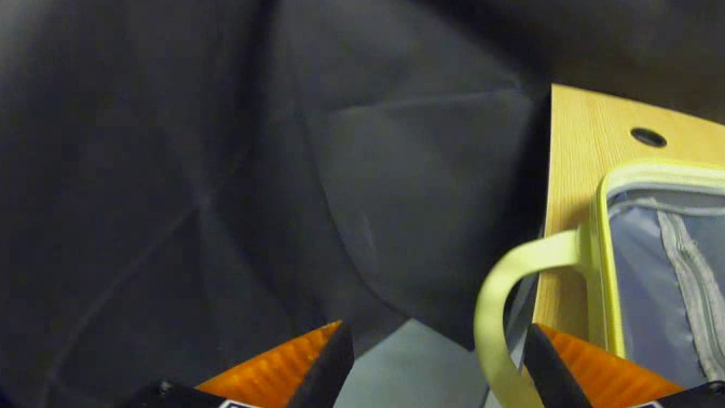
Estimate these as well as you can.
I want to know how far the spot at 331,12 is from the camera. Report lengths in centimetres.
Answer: I'd say 43.0 centimetres.
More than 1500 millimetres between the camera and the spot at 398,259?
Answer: no
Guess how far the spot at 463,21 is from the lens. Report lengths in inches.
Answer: About 16.7 inches.
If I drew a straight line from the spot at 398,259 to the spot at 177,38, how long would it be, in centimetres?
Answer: Best guess: 55.0 centimetres.
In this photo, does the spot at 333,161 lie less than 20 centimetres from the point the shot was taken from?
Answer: no
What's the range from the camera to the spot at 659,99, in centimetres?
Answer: Close to 31.7 centimetres.
